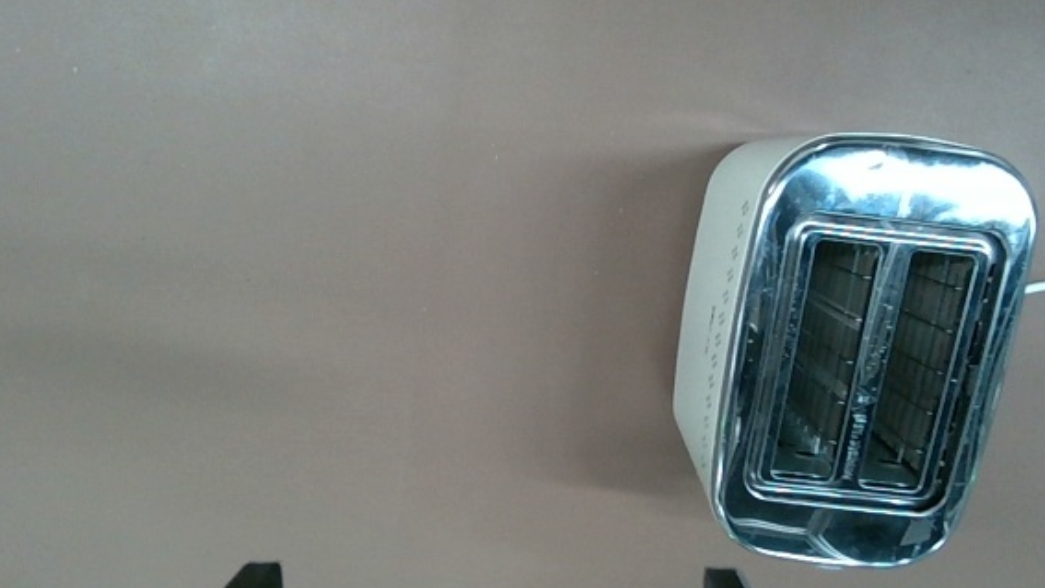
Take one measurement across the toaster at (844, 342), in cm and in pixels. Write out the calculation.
Physical size ≈ 25.0 cm
Edge pixels: (801, 560), (886, 135)
Size in the image = sqrt((886 - 801)^2 + (560 - 135)^2) = 433 px
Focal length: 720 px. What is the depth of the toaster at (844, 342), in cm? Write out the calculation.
Distance from the camera = focal length * physical size / size in the image = 720 * 25.0 / 433 = 41.6 cm
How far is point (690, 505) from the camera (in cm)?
61.9
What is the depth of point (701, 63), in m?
0.54
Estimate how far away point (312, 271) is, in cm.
57.9
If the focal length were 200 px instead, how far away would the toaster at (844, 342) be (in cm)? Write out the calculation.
Distance from the camera = focal length * physical size / size in the image = 200 * 25.0 / 433 = 11.5 cm
